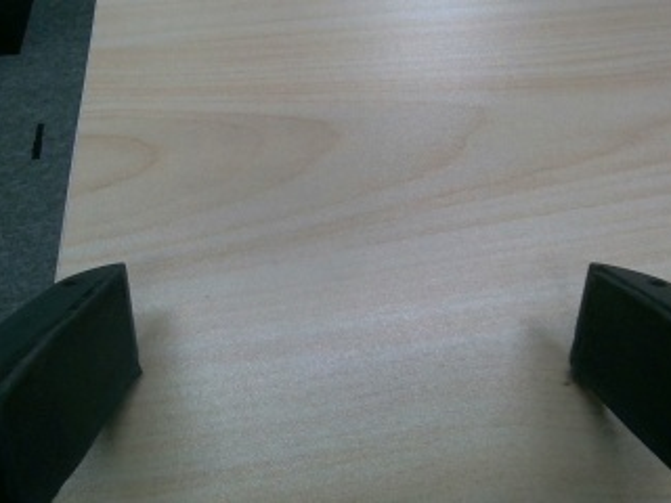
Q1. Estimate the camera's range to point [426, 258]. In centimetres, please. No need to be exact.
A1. approximately 11 centimetres

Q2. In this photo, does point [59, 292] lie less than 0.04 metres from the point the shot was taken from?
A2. no

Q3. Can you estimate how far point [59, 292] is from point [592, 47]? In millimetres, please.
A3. approximately 162 millimetres

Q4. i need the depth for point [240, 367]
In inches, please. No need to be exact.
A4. approximately 4 inches

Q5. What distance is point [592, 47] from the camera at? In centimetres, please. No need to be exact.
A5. approximately 15 centimetres

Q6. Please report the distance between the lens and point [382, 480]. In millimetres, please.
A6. approximately 89 millimetres

